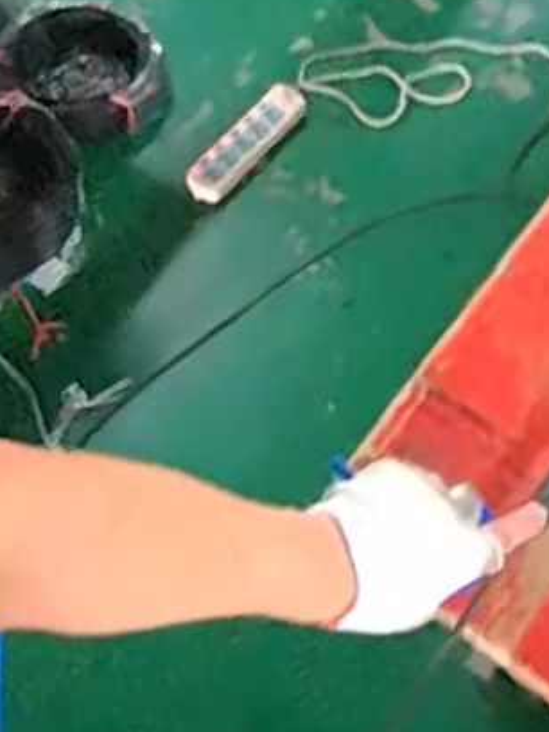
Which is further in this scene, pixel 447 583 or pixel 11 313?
pixel 11 313

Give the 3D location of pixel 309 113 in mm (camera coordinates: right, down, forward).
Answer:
(64, -477, 1910)

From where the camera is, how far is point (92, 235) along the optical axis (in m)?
1.765

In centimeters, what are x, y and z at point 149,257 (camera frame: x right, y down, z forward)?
(-22.2, -19.1, 175.4)

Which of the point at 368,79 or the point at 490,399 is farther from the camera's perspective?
the point at 368,79

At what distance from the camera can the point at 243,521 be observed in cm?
52.2

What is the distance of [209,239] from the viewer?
1.769 metres

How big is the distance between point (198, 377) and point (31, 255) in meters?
0.387

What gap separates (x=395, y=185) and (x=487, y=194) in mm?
164

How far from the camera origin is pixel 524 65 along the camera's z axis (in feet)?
6.494

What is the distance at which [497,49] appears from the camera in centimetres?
200.6

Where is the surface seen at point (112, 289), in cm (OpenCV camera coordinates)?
(-28.2, -13.1, 170.9)

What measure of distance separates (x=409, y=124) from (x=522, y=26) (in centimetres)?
33.8

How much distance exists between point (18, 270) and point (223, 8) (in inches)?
39.91

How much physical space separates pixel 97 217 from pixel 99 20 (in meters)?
0.437

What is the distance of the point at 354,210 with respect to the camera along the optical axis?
71.23 inches

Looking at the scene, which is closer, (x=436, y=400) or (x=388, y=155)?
(x=436, y=400)

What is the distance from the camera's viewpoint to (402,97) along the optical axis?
1.940 metres

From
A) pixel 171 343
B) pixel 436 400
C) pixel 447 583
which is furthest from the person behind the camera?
pixel 171 343

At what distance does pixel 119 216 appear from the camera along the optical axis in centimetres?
178.8

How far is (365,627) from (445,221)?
126.8cm

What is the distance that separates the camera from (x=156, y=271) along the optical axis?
1.738 m

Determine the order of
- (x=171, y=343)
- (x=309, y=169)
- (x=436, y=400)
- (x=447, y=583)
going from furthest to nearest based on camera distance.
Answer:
1. (x=309, y=169)
2. (x=171, y=343)
3. (x=436, y=400)
4. (x=447, y=583)
